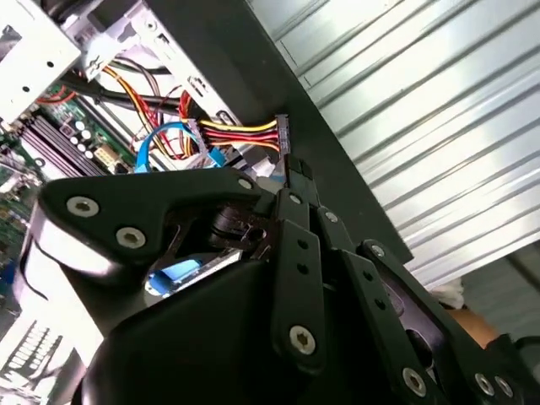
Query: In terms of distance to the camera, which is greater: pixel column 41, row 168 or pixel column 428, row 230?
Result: pixel column 428, row 230
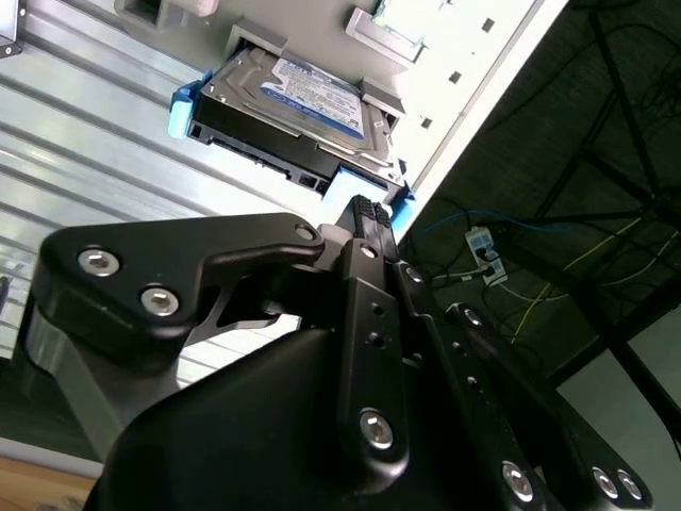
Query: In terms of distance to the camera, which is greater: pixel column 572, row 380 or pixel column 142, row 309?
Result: pixel column 572, row 380
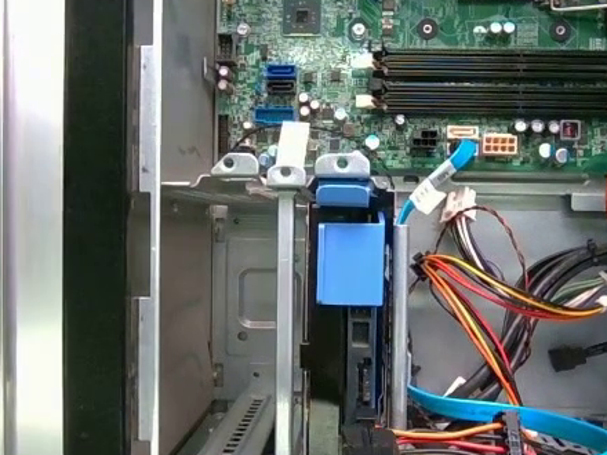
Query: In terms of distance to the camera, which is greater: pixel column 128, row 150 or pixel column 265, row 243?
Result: pixel column 265, row 243
